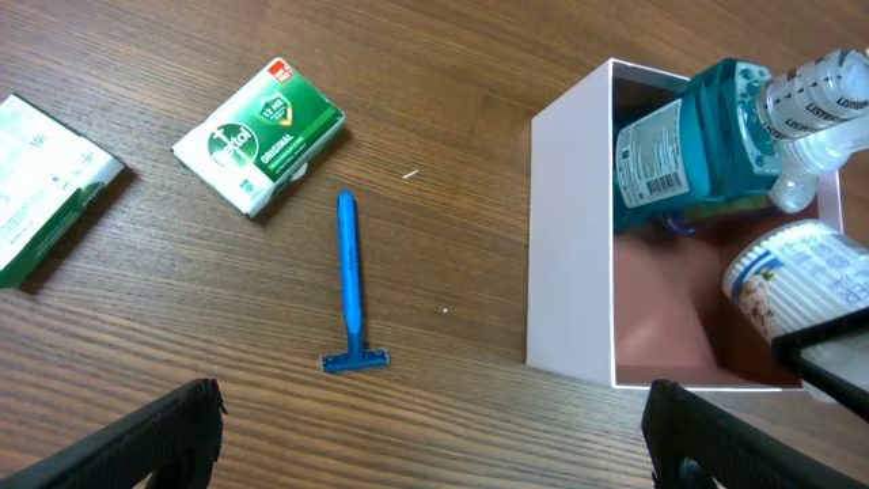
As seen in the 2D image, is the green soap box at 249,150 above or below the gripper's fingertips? above
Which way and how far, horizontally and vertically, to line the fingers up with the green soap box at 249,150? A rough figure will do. 4 inches left, 0 inches up
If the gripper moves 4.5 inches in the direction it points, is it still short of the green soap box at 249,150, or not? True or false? true
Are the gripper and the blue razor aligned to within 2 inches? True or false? false
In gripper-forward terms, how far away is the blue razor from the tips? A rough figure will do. approximately 6 inches
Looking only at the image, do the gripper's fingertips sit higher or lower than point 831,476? higher
